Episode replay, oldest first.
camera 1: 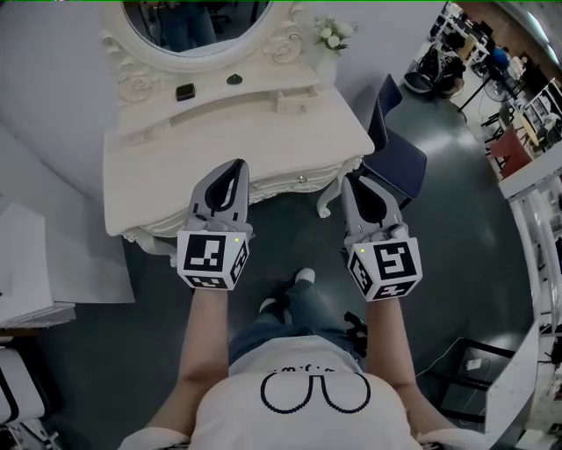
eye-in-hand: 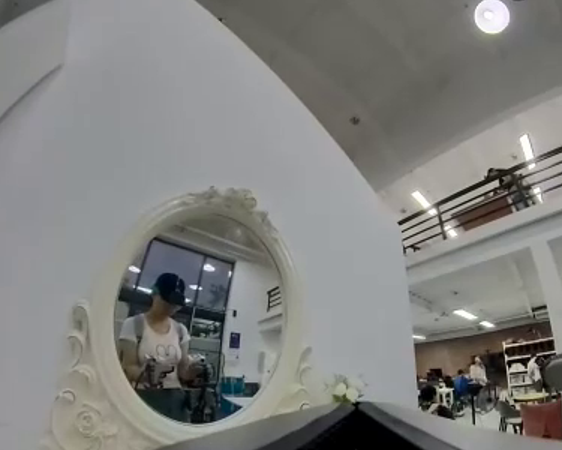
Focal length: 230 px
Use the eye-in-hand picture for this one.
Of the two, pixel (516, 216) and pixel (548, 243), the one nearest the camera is pixel (548, 243).
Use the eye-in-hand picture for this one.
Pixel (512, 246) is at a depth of 1.92 metres.
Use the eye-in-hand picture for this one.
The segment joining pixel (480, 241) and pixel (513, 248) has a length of 0.48 metres.
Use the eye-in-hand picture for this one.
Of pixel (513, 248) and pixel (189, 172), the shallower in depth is pixel (189, 172).
